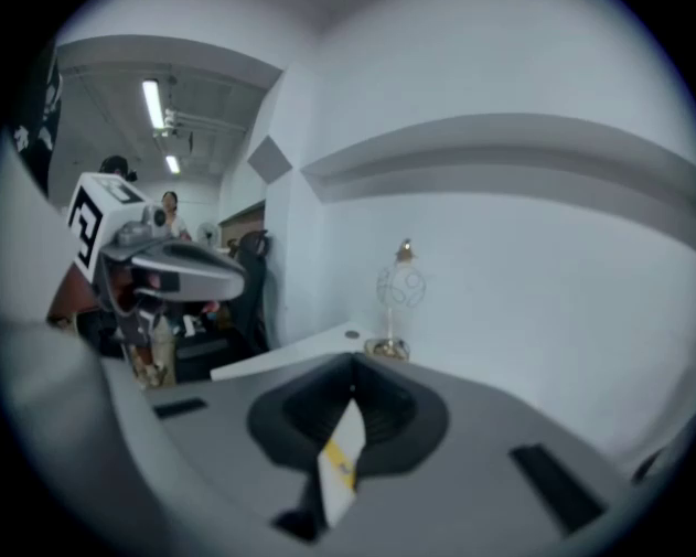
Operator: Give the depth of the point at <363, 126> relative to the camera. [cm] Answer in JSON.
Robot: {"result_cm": 42.0}
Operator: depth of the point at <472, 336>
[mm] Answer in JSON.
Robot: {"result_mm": 429}
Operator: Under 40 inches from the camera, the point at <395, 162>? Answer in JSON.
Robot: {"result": true}
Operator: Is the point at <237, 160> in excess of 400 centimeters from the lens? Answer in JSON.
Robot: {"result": false}
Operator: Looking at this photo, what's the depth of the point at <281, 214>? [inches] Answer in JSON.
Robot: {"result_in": 31.5}
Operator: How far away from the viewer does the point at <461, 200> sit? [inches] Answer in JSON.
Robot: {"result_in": 15.8}
